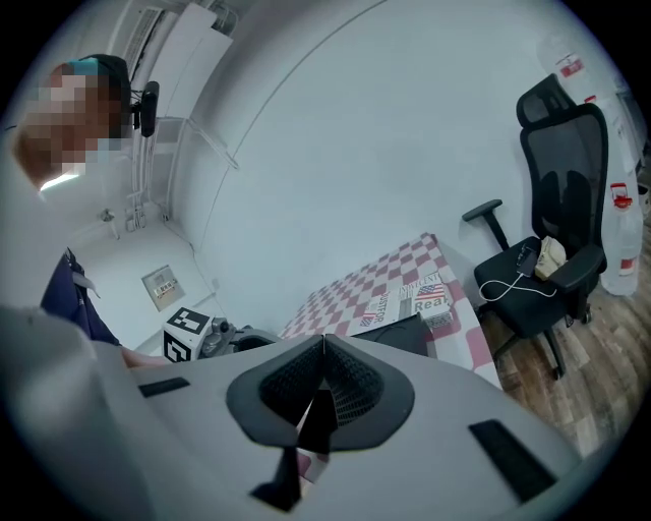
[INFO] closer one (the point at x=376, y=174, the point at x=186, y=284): the point at x=376, y=174
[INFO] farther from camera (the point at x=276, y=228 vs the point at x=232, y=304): the point at x=232, y=304
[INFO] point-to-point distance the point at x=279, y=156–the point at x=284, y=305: 1328 millimeters
